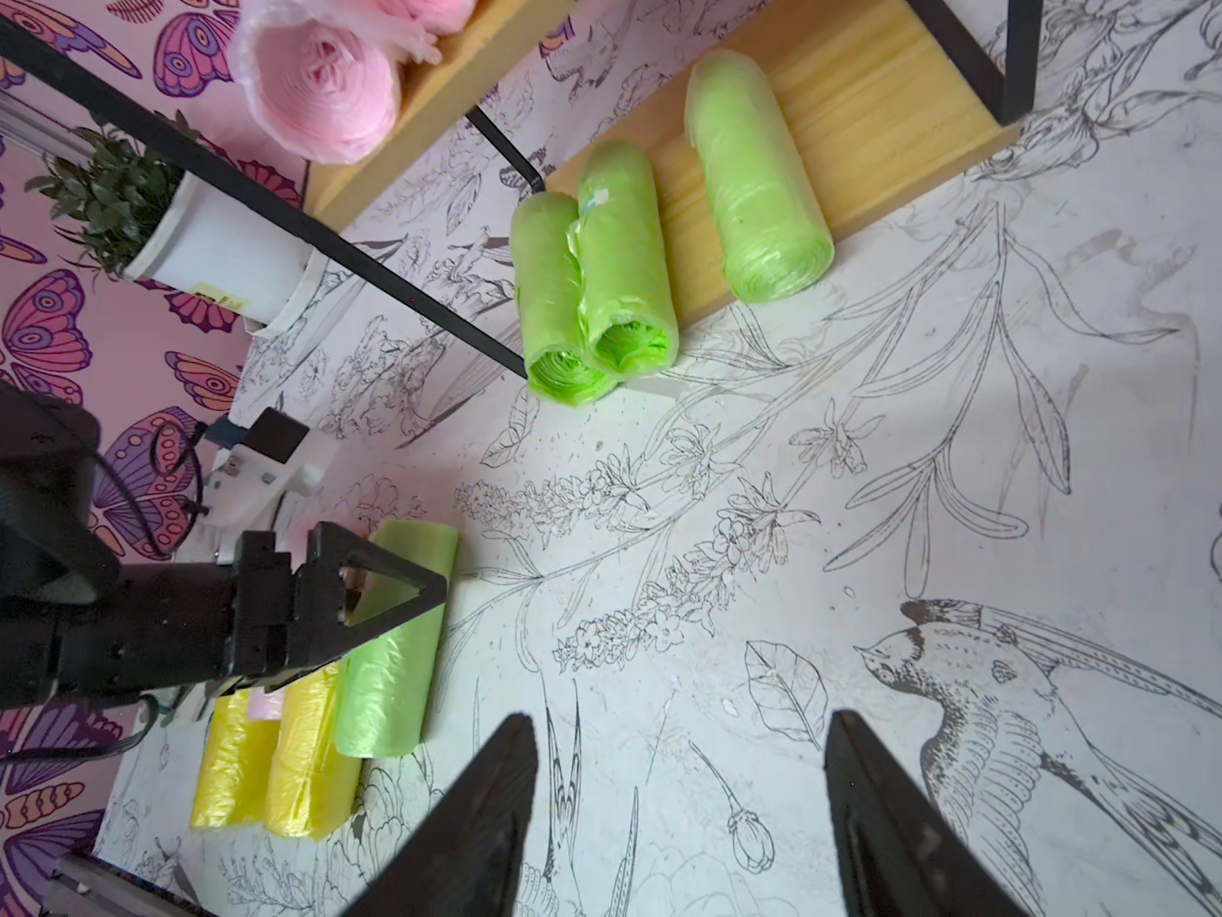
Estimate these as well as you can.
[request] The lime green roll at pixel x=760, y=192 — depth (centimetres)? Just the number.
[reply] 25.6
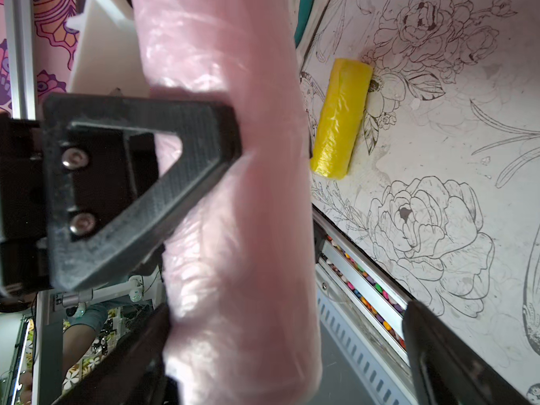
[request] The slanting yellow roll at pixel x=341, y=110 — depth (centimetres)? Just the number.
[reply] 32.8
